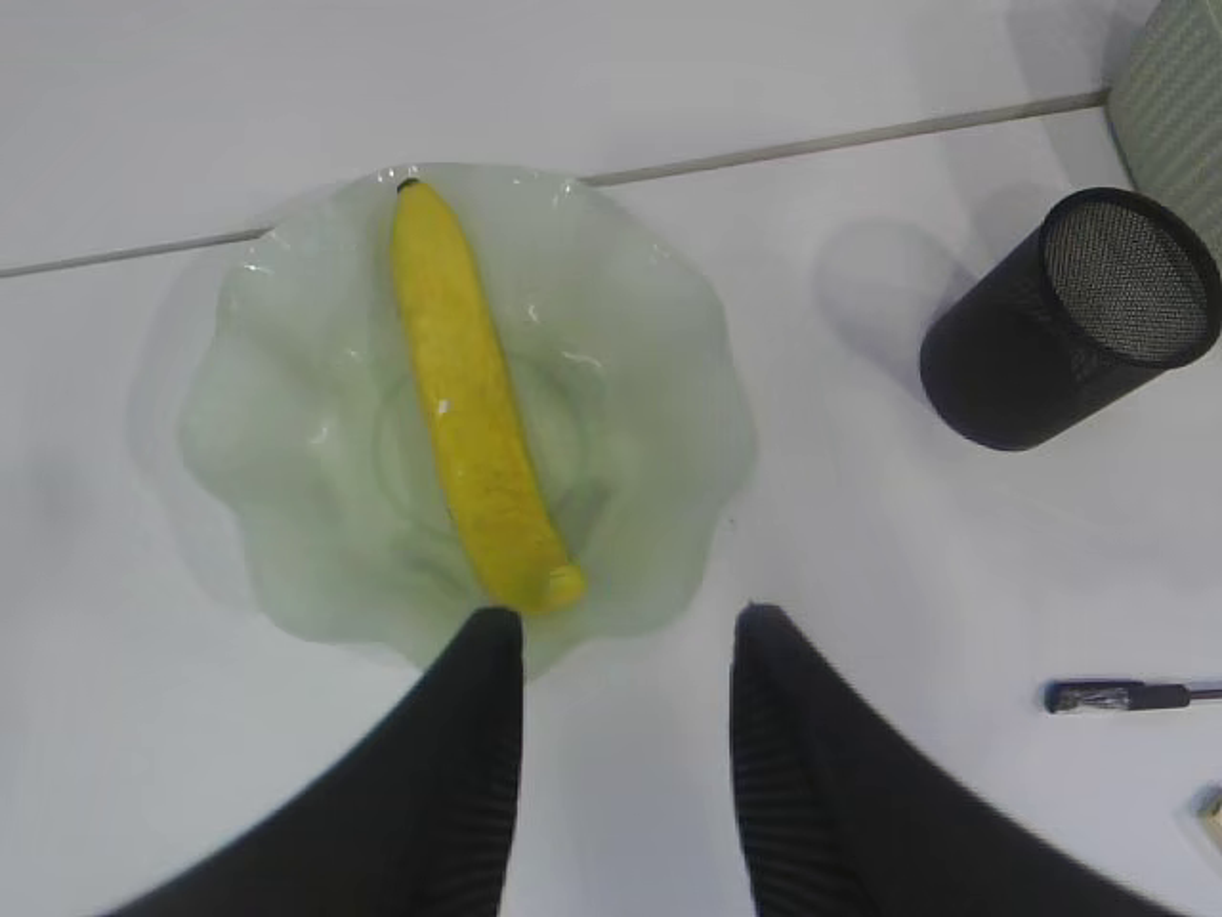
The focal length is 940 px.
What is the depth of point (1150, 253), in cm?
41.2
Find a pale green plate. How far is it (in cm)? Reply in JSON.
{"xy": [302, 428], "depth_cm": 39.1}
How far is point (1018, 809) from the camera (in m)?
0.399
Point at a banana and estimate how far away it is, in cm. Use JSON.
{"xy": [516, 549], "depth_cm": 35.0}
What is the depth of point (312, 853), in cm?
6.8
